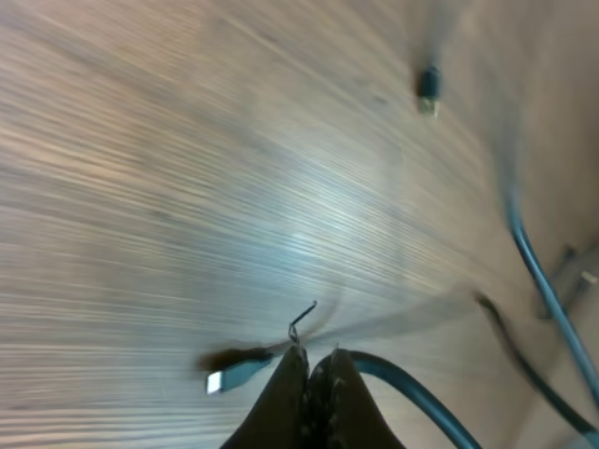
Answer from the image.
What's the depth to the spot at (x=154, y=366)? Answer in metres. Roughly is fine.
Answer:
0.25
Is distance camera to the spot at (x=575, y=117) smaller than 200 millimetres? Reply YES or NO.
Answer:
NO.
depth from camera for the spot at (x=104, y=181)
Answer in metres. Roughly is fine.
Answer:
0.20
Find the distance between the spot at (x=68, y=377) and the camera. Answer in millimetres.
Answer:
218
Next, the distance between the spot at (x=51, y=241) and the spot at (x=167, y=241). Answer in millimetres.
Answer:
54
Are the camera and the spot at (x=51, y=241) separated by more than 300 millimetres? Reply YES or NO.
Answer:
NO.
